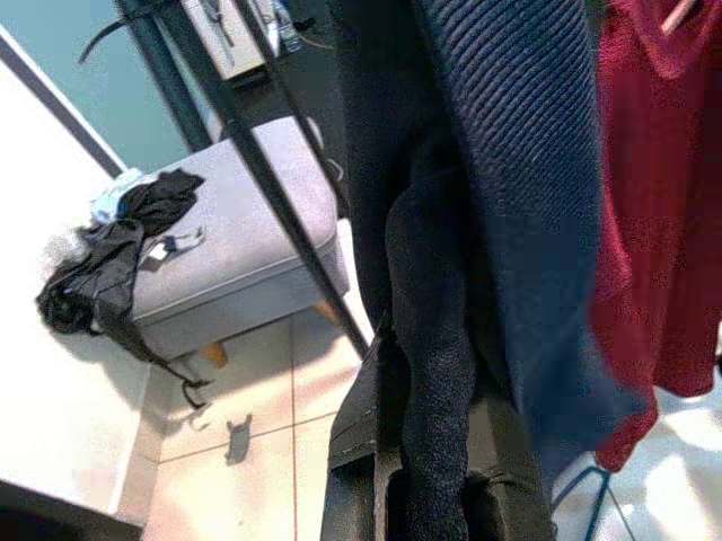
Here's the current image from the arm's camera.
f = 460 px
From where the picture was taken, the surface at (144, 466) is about 998 mm away.
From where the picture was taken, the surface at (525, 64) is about 61 mm away.
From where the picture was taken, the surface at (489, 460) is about 61 mm away.
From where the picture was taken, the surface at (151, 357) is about 910 mm away.
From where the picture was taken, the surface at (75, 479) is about 837 mm away.
